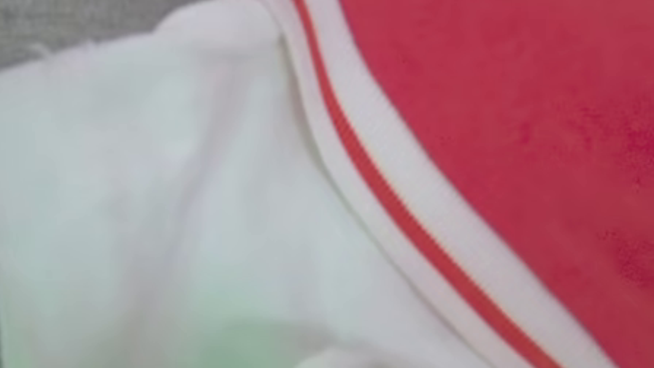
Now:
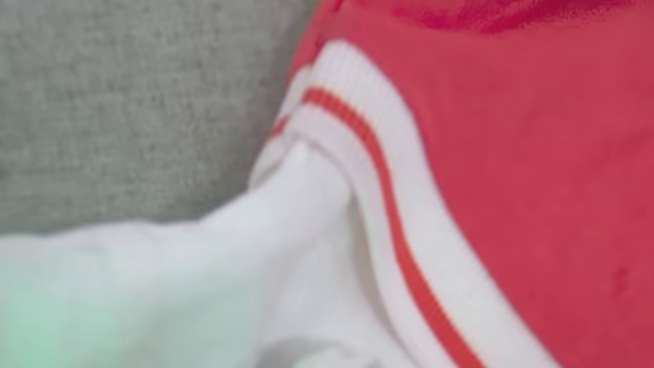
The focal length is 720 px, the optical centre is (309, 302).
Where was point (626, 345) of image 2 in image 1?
[530, 186]
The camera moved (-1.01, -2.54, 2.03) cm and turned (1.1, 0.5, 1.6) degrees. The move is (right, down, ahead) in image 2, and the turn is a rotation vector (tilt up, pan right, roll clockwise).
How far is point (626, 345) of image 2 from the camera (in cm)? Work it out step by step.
In image 1: (530, 186)
Lens distortion: small
With the camera's turn undone = (530, 186) rotated by (-1.1, -0.5, -1.6) degrees = (519, 194)
Shift in y = 194 - 345 = -151 px
Pixels from centre = 194 - 302 = -108 px
Depth = (focal length × move down - pixels from centre × move ahead) / shift = (720 × (-2.54) - (-108) × 2.03) / (-151) = (-1828.8 - (-219.24)) / (-151) = -1609.56 / (-151) = 10.7 cm
